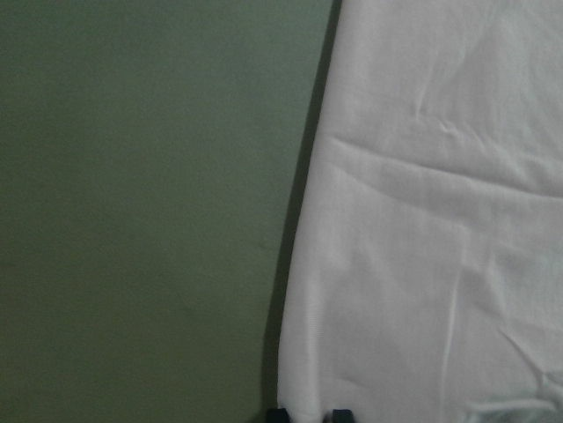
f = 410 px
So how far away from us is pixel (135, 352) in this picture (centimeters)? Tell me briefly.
The depth of pixel (135, 352) is 14.6 centimetres.

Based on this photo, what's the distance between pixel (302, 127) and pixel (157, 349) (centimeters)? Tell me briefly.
Between pixel (302, 127) and pixel (157, 349), the distance is 10.0 centimetres.

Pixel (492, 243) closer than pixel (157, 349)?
No

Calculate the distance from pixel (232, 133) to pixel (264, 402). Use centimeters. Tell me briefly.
The 3D distance between pixel (232, 133) and pixel (264, 402) comes to 10.2 centimetres.

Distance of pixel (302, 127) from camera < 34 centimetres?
Yes

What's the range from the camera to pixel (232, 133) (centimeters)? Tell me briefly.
The depth of pixel (232, 133) is 15.7 centimetres.

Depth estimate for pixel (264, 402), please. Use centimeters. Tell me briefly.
The range from the camera to pixel (264, 402) is 15.4 centimetres.

